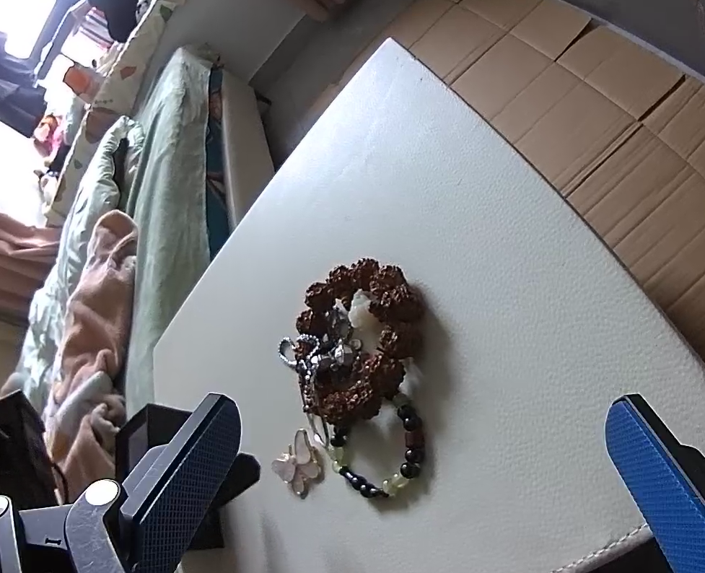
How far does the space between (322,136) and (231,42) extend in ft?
5.145

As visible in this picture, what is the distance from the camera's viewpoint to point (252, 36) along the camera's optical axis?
1585 millimetres

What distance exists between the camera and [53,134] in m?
2.192

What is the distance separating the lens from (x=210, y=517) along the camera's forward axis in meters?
0.307

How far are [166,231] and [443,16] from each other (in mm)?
915

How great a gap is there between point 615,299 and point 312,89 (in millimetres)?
1499

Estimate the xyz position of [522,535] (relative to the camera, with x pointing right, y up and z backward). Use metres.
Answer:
(0.062, -0.098, -0.145)

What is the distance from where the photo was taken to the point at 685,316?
0.458 m

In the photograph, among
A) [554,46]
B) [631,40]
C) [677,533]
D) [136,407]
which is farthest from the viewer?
[554,46]

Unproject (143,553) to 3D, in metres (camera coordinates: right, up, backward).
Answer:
(-0.043, -0.052, -0.069)

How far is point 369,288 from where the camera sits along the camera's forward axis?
24.2cm

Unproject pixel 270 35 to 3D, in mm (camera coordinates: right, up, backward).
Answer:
(-369, 1018, -1611)

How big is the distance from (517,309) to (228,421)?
126 millimetres

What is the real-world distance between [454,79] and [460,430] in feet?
3.083

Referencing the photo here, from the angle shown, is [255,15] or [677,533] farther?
[255,15]

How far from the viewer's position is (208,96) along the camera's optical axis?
123.9 centimetres

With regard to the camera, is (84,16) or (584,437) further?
(84,16)

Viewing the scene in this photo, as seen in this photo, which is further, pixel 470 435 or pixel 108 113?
pixel 108 113

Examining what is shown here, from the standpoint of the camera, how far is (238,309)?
0.372 meters

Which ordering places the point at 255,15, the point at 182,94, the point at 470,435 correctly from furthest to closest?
1. the point at 255,15
2. the point at 182,94
3. the point at 470,435

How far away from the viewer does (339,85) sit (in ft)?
4.348

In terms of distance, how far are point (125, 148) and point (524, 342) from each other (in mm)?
1163

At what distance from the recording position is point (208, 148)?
3.469 feet
